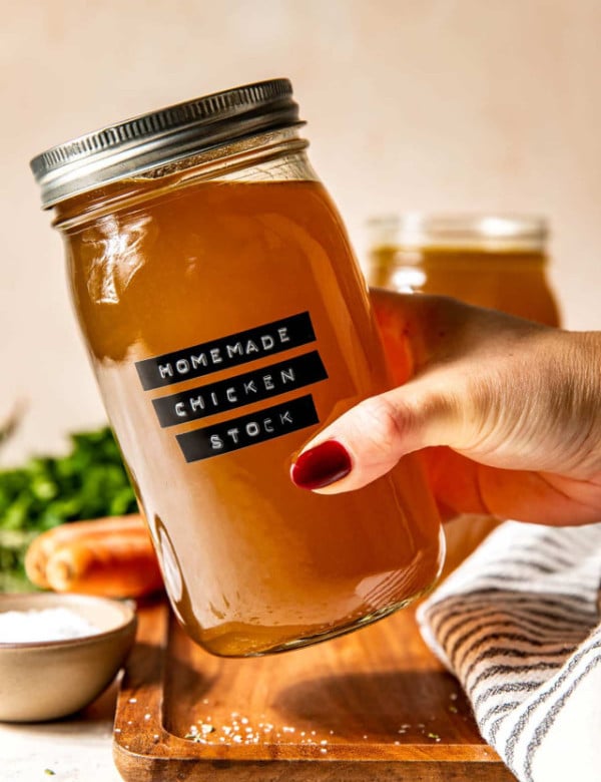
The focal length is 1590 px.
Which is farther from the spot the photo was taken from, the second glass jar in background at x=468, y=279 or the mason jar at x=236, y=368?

The second glass jar in background.

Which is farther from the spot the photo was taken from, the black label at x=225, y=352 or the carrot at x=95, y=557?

The carrot.

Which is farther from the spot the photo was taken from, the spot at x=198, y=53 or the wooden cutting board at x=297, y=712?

The spot at x=198, y=53.

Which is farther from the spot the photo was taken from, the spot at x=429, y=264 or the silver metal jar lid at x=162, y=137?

The spot at x=429, y=264.

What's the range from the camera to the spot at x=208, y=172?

515 mm.

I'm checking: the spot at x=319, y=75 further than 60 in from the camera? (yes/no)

No.

